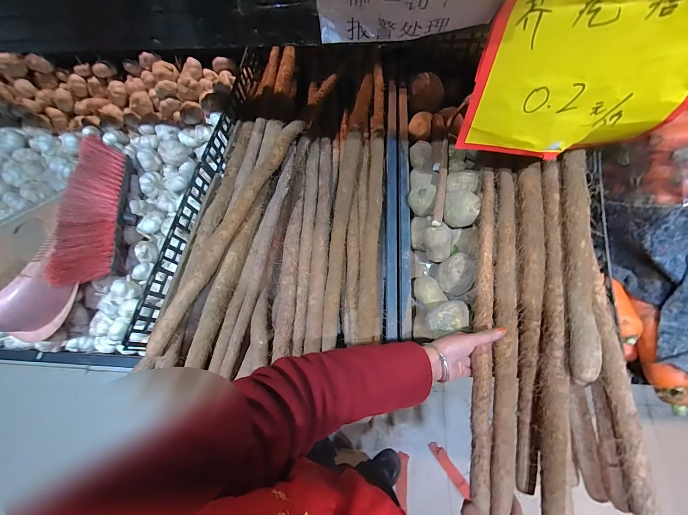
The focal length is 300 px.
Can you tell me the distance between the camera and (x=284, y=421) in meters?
0.270

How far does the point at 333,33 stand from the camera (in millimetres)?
378

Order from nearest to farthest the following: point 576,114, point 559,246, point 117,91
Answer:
1. point 576,114
2. point 559,246
3. point 117,91

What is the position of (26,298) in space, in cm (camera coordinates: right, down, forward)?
(-54.7, 7.1, 51.8)

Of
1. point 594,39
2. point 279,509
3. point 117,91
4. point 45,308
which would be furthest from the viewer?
point 117,91

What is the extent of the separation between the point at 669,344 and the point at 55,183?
1.237m

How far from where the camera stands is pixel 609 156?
57.5cm

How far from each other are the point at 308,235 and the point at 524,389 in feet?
1.597

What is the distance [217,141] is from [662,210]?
2.553ft

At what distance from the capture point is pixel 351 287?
0.630 metres

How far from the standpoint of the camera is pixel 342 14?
1.158 feet

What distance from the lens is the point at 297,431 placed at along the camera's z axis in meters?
0.282

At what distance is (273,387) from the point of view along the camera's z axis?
296 millimetres

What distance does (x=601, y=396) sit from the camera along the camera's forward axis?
43.4 centimetres

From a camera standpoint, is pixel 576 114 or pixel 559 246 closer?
pixel 576 114

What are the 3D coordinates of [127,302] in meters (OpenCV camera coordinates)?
(-0.450, 0.093, 0.625)

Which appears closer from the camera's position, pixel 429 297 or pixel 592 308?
pixel 592 308

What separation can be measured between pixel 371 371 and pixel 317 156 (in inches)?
21.75

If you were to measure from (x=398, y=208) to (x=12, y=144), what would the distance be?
972 mm

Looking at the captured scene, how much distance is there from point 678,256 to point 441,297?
1.190 ft

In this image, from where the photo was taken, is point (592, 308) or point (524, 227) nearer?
point (592, 308)

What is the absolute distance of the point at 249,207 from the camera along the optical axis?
0.590 metres

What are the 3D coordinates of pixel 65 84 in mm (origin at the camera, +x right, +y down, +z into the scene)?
(-763, -474, 821)
